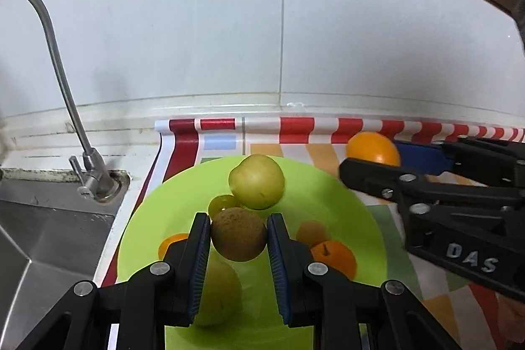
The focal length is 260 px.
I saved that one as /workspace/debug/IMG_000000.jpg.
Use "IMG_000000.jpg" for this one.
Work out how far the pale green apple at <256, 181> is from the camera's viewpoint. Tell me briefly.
Maybe 21.9 cm.

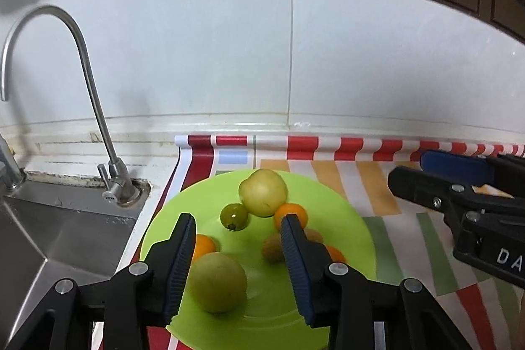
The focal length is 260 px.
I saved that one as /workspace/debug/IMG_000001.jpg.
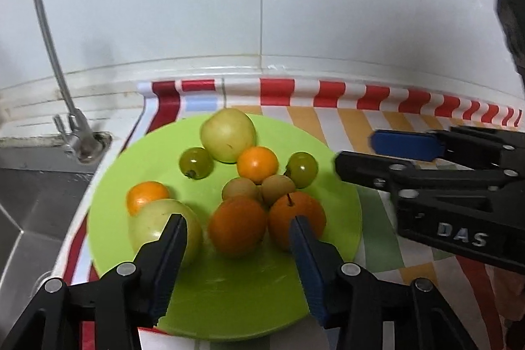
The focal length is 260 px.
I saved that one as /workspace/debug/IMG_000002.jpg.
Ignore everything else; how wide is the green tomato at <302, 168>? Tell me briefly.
About 2.6 cm, judging by the image.

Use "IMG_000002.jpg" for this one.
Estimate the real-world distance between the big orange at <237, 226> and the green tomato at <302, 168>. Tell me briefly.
Around 7.4 cm, point to point.

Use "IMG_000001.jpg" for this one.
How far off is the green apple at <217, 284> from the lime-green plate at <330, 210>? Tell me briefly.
I'd say 15.0 cm.

